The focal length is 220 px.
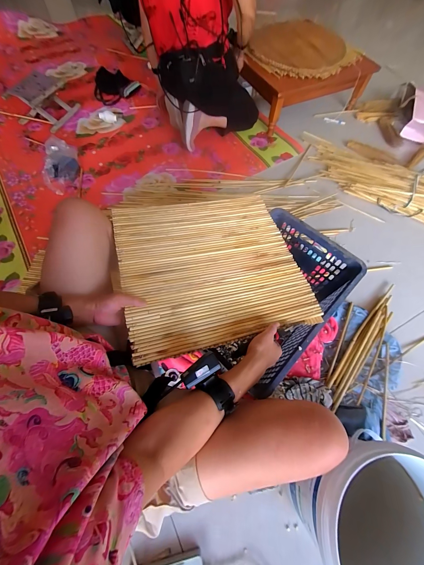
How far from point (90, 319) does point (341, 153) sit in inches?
60.63

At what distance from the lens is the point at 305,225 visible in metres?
0.72

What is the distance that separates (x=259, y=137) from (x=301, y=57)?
53.4cm

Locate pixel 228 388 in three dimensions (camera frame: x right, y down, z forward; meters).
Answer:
(0.028, 0.179, 0.379)

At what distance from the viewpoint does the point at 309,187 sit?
3.903 feet

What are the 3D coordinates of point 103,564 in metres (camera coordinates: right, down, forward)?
(-0.086, 0.223, 0.176)

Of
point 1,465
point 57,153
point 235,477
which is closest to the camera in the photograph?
point 1,465

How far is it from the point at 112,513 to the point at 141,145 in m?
1.56

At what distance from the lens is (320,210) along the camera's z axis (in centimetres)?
112.2

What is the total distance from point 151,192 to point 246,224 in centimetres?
67.6

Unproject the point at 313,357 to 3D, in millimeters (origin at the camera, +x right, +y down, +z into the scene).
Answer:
(364, 267, 798)

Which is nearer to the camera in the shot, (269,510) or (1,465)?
(1,465)

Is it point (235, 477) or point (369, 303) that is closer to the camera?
point (235, 477)

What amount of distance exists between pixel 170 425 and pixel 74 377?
152mm

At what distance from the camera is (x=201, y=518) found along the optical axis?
25.69 inches

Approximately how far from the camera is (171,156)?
127.1 cm

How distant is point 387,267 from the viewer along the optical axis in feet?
3.24

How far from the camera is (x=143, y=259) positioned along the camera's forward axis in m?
0.56

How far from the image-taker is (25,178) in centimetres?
117.9

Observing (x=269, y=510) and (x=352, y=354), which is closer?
(x=269, y=510)

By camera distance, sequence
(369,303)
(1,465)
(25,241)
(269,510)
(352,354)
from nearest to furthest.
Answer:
(1,465) < (269,510) < (352,354) < (369,303) < (25,241)

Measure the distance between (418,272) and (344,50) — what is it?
1371mm

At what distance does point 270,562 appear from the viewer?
60.9 centimetres
